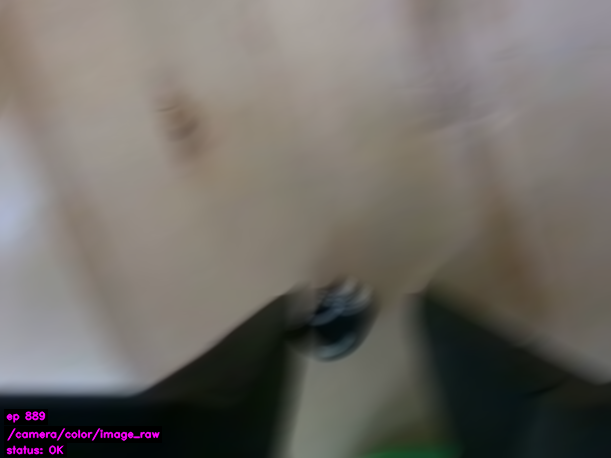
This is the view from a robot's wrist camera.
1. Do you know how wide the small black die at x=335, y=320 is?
13 mm.
